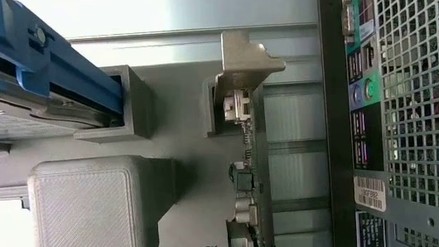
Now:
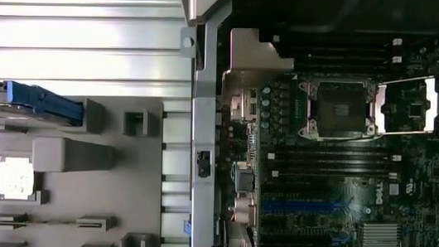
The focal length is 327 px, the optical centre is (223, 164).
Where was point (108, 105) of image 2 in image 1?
[159, 84]
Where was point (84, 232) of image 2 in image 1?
out of view
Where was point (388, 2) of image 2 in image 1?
out of view
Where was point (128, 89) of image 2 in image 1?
[193, 51]
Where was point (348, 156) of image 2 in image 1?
out of view
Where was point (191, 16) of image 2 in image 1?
out of view
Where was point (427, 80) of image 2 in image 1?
out of view
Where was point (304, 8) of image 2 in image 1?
out of view
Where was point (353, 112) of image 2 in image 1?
out of view
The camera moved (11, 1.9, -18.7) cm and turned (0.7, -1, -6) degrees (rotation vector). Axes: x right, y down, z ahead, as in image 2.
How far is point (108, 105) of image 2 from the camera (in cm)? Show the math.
Same point in image 1: (159, 84)
Lens distortion: small
Corrected for the turn = (159, 84) rotated by (-0.7, 1, 6) degrees = (174, 83)
Disparity in x = 174 - 108 = 66 px
Pixels from centre = 174 - 223 = -49 px
Depth = (focal length * move right - pixels from centre * move ahead) / disparity = (327 * 11 - (-49) * (-18.7)) / 66 = (3597 - 916.3) / 66 = 2680.7 / 66 = 40.6 cm
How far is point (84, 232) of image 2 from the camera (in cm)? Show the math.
Same point in image 1: out of view, so can't triangulate
Depth ≈ 40.1 cm
